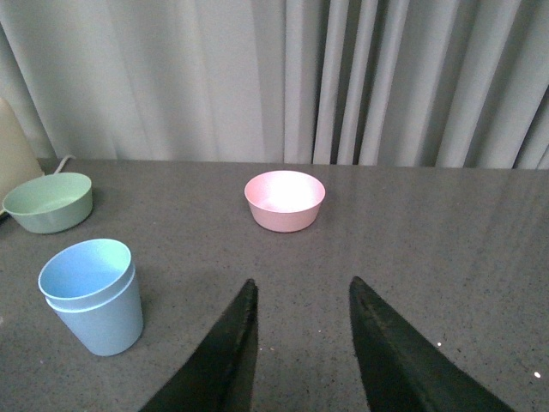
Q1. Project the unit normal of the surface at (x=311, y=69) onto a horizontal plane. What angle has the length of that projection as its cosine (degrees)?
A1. 2 degrees

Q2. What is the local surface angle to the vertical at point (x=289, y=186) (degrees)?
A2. 29 degrees

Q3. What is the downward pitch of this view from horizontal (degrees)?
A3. 33 degrees

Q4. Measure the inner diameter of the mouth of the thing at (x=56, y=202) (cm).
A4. 12 centimeters

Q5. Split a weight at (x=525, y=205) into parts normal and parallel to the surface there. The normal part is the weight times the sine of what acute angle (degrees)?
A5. 90 degrees

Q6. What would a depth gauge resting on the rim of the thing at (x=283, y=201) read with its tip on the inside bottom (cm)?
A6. 4 centimeters

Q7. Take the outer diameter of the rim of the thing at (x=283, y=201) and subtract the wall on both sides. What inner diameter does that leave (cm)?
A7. 11 centimeters

